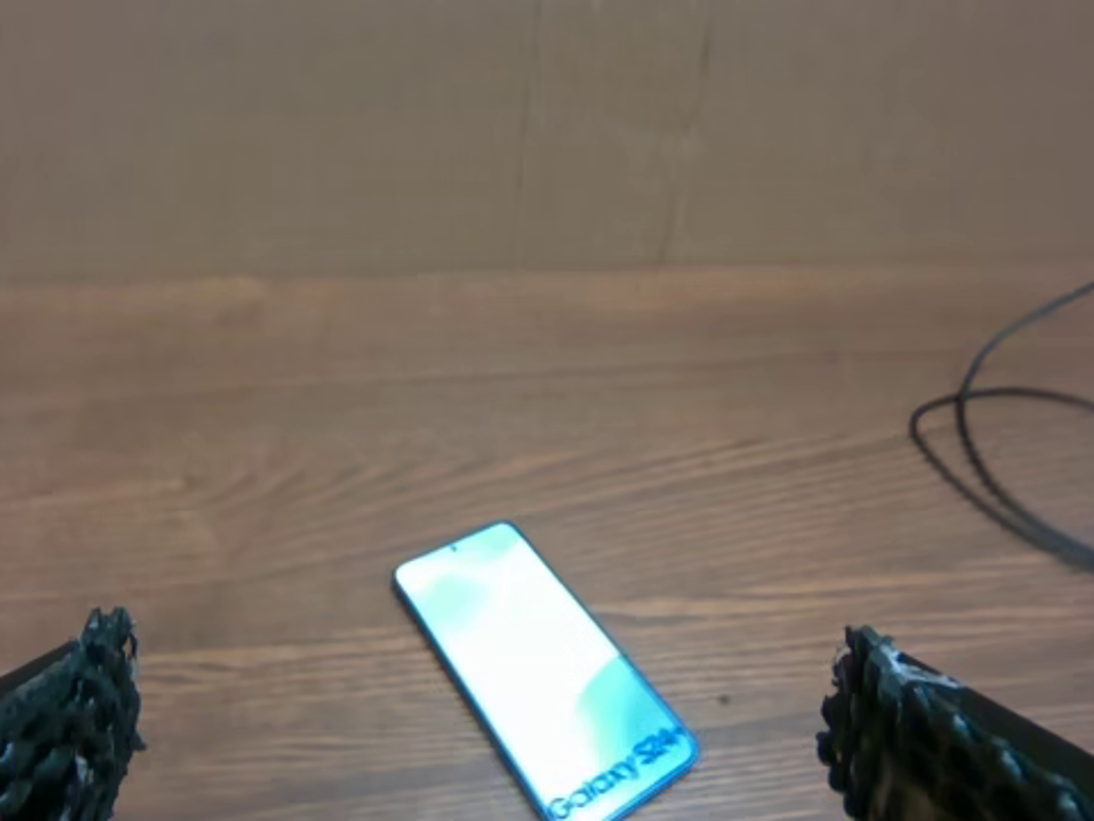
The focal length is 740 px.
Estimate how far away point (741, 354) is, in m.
0.585
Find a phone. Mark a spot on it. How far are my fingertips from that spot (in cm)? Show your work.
Where the fingertips would meet: pixel (484, 673), depth ≈ 9.5 cm
Phone: pixel (593, 740), depth ≈ 32.0 cm
Forward = object depth - fingertip depth = 32.0 - 9.5 = 22.5 cm
Right of the fingertips ≈ 4.5 cm
Down from the fingertips ≈ 10.8 cm
Distance = sqrt(forward^2 + right^2 + down^2) = sqrt(22.5^2 + 4.5^2 + 10.8^2) = 25.4 cm
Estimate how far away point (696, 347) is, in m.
0.591
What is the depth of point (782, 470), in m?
0.478
